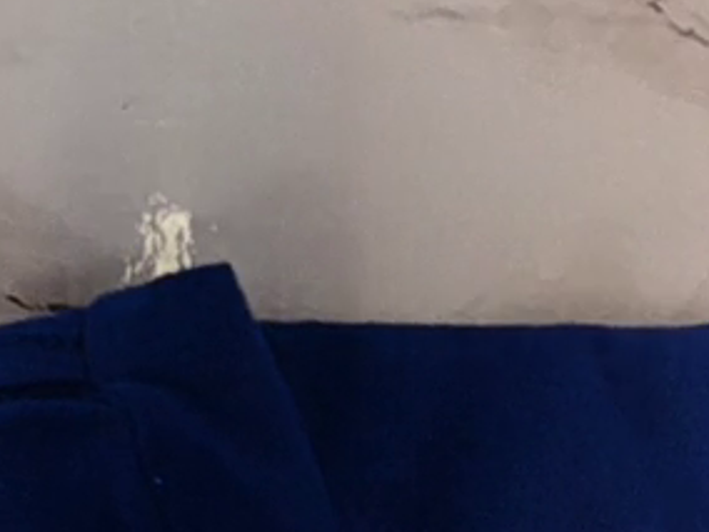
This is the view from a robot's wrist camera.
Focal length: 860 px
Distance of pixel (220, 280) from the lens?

Somewhere near 10.1 centimeters.

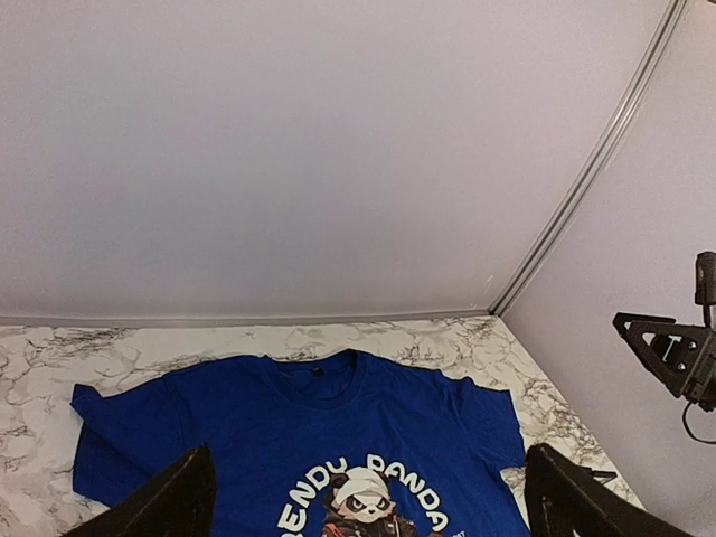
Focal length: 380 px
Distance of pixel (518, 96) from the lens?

Somewhere near 53.6 centimeters.

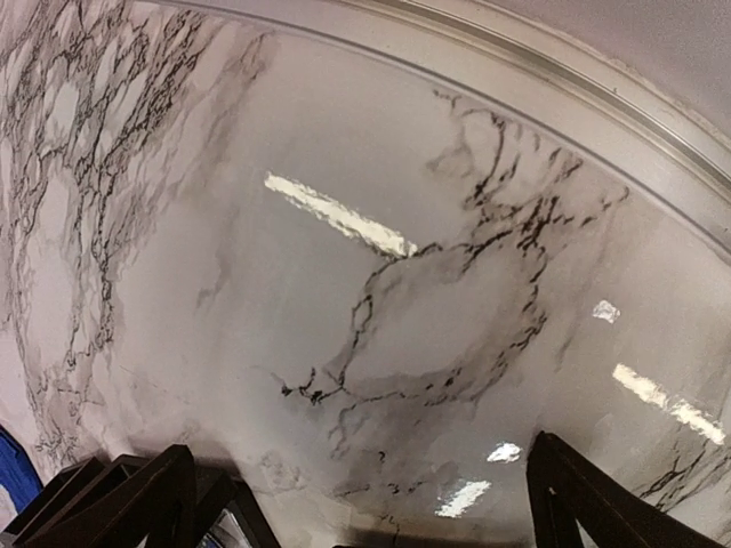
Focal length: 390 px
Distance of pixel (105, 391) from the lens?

Somewhere near 15.0 centimeters.

